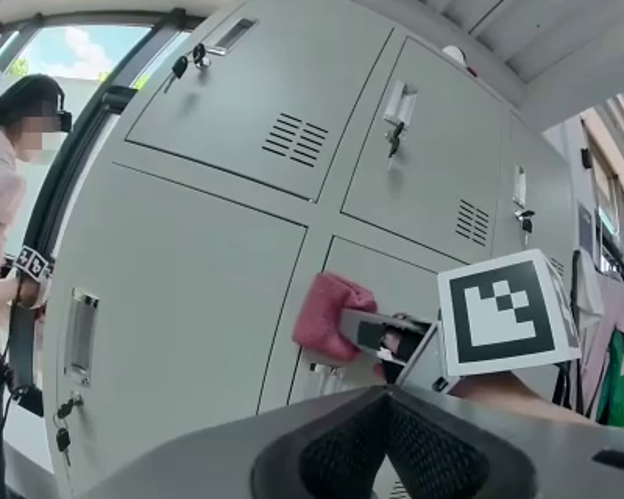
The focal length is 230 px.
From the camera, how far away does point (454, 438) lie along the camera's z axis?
0.051 metres

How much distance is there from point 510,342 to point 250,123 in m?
0.337

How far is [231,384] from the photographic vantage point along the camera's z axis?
0.236 meters

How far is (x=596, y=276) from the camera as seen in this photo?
588 mm

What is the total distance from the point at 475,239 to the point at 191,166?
403 mm

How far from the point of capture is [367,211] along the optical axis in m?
0.290

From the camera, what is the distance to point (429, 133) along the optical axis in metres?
0.329

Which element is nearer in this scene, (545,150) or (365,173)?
(365,173)

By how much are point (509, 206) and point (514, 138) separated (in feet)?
0.614

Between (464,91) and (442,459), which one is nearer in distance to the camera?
(442,459)

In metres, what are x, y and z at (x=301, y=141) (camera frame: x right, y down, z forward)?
(-0.017, -0.136, 0.294)

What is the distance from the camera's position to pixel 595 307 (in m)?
0.534

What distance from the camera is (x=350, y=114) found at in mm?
311

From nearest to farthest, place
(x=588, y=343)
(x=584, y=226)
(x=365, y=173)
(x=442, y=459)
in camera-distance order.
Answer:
(x=442, y=459) < (x=365, y=173) < (x=588, y=343) < (x=584, y=226)

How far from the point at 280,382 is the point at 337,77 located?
41.8 cm

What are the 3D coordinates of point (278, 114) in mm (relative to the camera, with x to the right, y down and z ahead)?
(-49, -173, 295)

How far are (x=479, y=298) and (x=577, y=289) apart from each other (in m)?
1.195

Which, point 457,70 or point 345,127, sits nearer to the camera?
point 345,127

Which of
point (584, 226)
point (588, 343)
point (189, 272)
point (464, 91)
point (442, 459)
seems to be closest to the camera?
point (442, 459)

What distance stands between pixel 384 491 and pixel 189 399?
0.291m

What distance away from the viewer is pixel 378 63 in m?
0.337

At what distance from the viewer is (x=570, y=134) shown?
1194 millimetres

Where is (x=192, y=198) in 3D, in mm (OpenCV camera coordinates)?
(-134, -57, 264)
